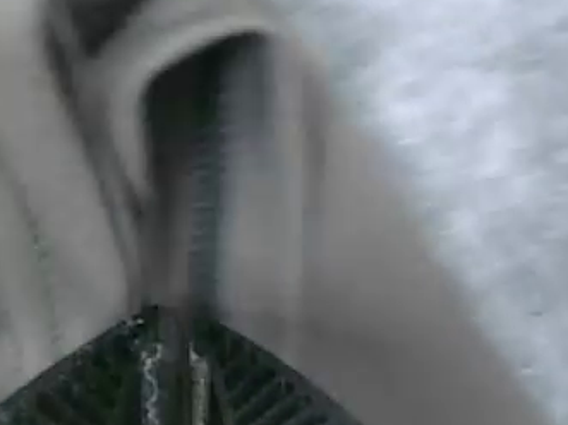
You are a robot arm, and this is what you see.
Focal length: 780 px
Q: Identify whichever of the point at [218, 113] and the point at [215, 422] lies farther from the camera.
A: the point at [218, 113]
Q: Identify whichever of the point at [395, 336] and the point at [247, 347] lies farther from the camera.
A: the point at [395, 336]
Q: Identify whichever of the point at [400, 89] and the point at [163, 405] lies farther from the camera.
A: the point at [400, 89]
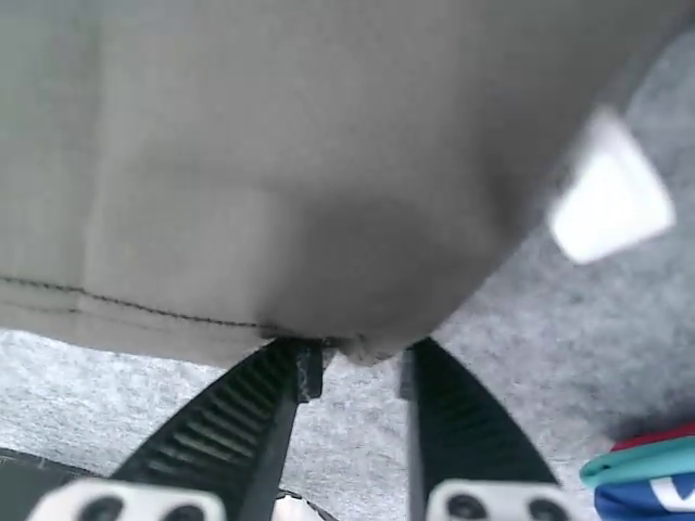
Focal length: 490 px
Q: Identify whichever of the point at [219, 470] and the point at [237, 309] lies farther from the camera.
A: the point at [237, 309]
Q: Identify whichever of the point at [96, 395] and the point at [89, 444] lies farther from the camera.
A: the point at [89, 444]
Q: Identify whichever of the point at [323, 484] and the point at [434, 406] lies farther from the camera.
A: the point at [323, 484]
